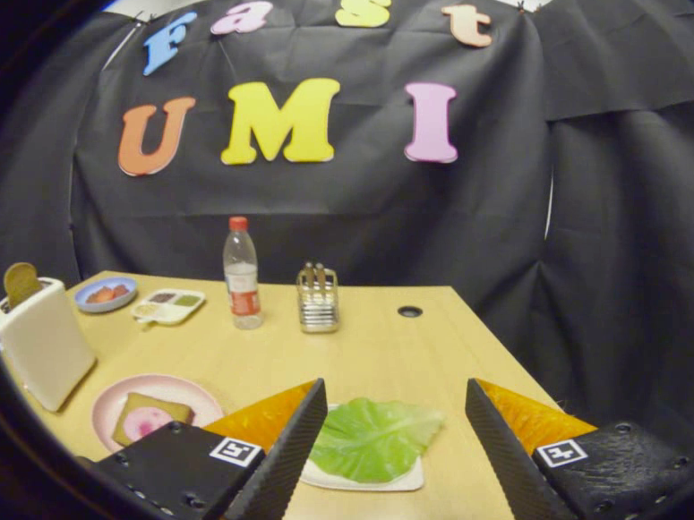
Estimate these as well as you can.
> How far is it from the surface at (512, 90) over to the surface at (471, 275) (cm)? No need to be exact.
About 76 centimeters.
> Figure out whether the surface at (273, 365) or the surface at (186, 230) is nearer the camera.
The surface at (273, 365).
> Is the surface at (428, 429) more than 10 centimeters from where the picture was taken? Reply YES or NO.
YES.
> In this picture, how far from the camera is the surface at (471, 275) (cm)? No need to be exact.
About 87 centimeters.
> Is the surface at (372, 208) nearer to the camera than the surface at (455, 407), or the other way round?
The surface at (455, 407).
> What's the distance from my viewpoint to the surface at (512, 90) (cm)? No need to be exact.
About 69 centimeters.
